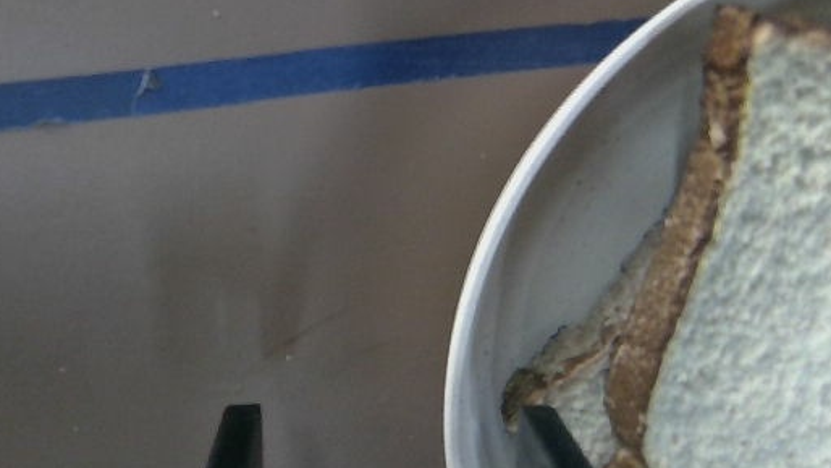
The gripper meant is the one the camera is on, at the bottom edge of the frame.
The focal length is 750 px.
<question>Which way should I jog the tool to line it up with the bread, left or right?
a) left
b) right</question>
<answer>b</answer>
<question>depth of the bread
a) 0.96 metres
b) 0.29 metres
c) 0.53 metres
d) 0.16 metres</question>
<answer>d</answer>
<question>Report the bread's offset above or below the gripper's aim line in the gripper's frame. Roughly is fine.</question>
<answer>0.01 metres up</answer>
